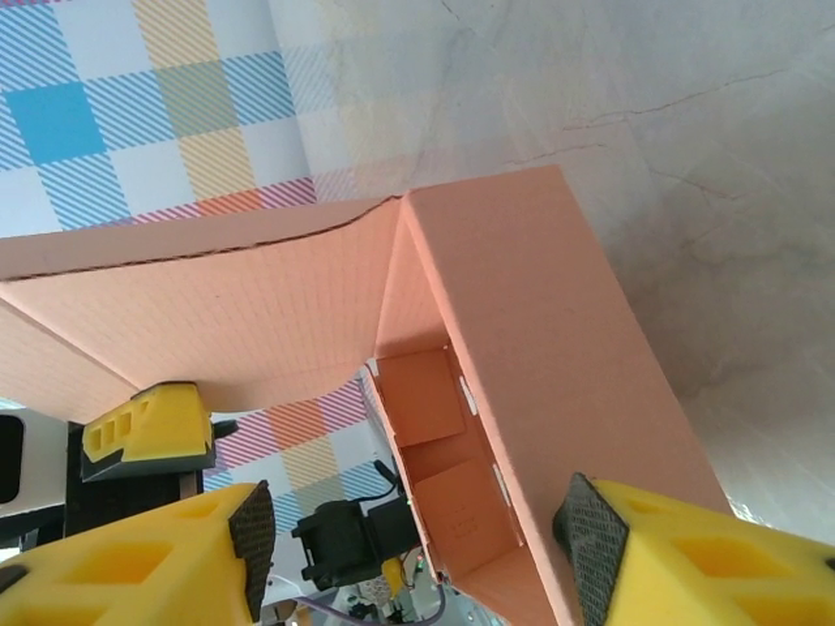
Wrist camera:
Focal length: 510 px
Prompt: How far to the side of the end effector does the cardboard located at (262, 307) lie?
a. left by 4.7cm
b. right by 4.7cm
Response: a

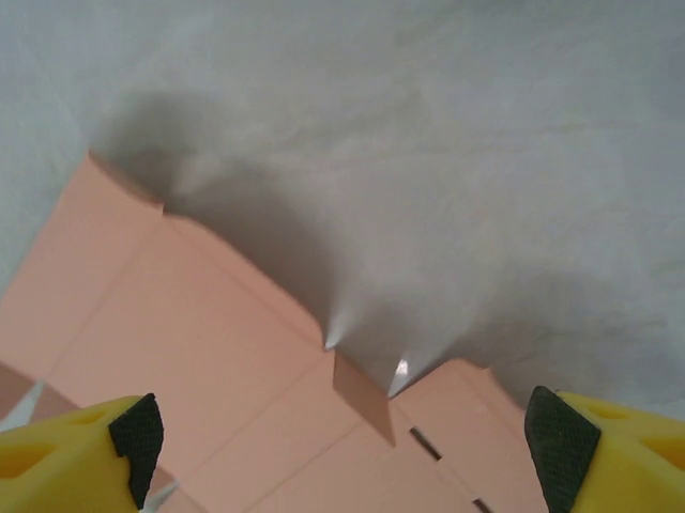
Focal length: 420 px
Prompt: How far to the side of the end effector does the cardboard located at (126, 299) lie?
a. right by 11.7cm
b. left by 11.7cm
Response: b

